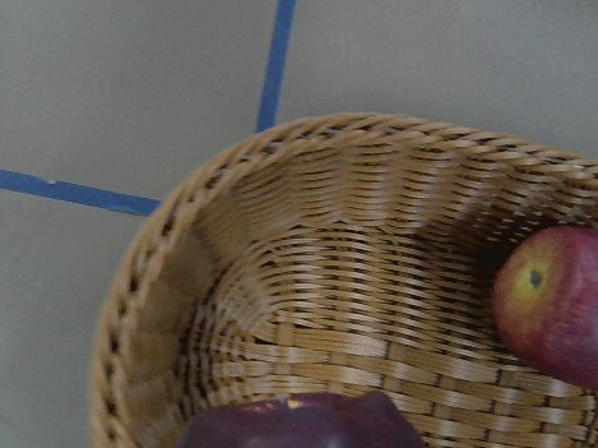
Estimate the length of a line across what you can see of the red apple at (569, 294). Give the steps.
True span ≈ 7.3 cm
Endpoints: (569, 227), (569, 382)
Span in pixels = 382 - 227 = 155 px
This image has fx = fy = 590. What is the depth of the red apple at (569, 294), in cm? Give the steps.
Depth = focal length * true span / span in pixels = 590 * 7.3 / 155 = 27.8 cm
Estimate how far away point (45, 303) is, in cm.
31.1
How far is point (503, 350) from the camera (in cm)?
32.8
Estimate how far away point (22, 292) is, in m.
0.31
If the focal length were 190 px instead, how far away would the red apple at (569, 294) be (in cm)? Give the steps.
Depth = focal length * true span / span in pixels = 190 * 7.3 / 155 = 8.9 cm
